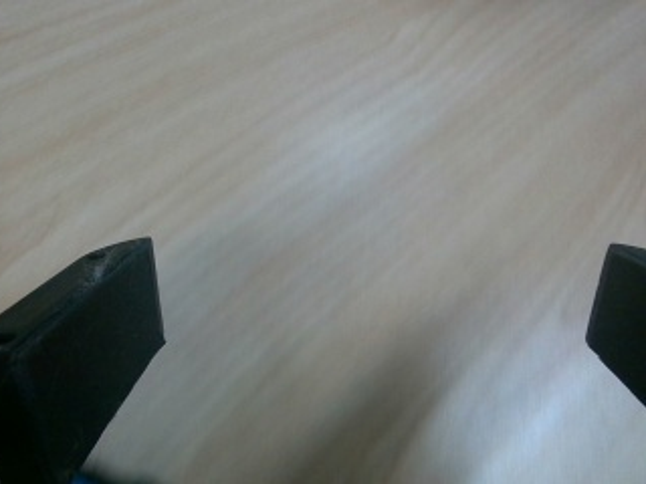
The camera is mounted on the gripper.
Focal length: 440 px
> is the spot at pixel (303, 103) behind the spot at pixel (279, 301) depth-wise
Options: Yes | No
Yes
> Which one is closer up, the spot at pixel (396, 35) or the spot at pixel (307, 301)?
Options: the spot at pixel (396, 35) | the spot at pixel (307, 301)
the spot at pixel (307, 301)
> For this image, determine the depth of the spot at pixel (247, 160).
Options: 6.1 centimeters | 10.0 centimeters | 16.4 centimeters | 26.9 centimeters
16.4 centimeters
